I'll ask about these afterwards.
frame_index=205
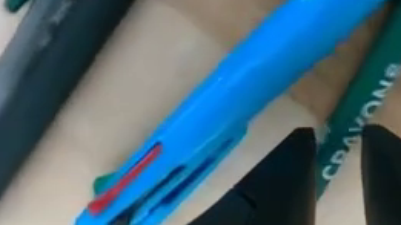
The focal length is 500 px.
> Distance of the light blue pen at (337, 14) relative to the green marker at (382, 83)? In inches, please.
Estimated: 0.8 inches.
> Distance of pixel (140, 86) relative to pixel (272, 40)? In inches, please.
It's about 1.6 inches.
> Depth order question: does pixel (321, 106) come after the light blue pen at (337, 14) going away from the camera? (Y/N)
Y
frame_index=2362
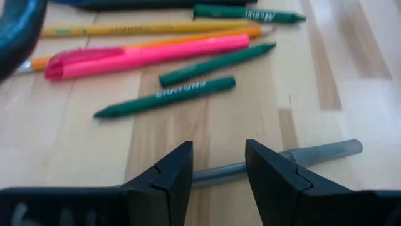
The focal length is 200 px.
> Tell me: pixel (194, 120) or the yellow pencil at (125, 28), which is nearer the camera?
Pixel (194, 120), by the look of it.
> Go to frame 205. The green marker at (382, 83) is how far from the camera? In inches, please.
4.1 inches from the camera.
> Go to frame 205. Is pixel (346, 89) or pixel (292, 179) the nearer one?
Pixel (292, 179), it seems.
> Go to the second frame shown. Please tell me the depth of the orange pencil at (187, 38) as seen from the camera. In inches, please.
I'd say 5.2 inches.
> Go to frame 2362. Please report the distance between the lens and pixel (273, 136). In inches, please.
Around 4.5 inches.
